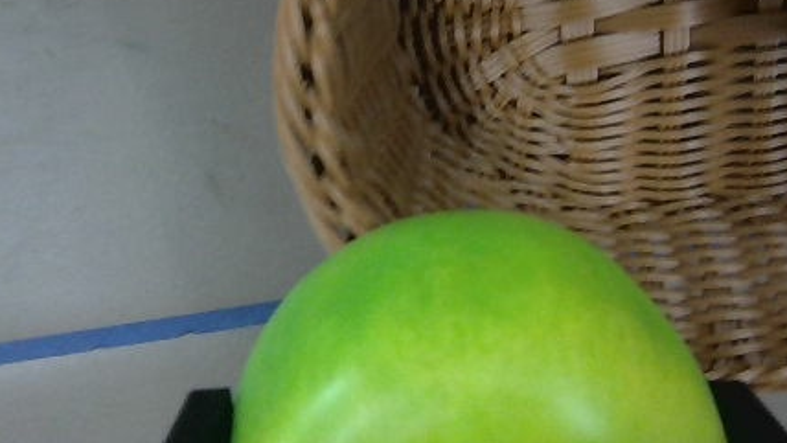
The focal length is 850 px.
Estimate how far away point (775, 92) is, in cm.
29.4
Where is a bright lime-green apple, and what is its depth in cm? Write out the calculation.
Pixel: (466, 381)
Opposite edges: (243, 378), (703, 378)
Size in pixels = 703 - 243 = 460 px
Real size ≈ 7.9 cm
Distance from the camera = focal length × real size / size in pixels = 850 × 7.9 / 460 = 14.6 cm
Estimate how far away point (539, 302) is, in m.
0.140
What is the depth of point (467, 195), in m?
0.290
